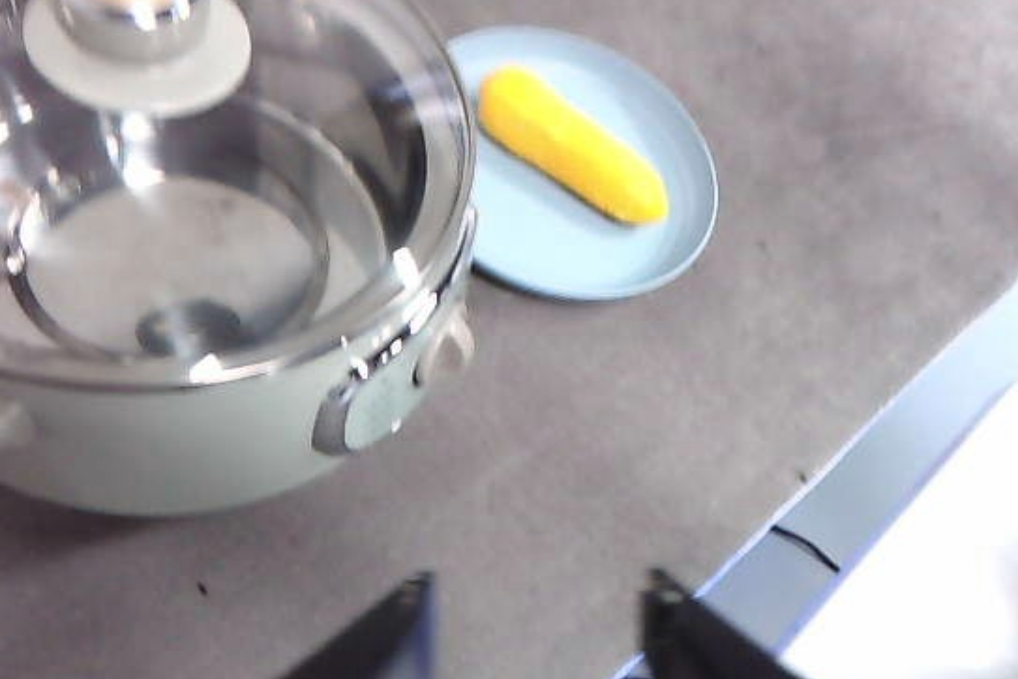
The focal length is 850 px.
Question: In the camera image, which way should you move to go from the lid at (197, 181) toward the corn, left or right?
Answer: right

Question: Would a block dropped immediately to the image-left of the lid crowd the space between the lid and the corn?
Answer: no

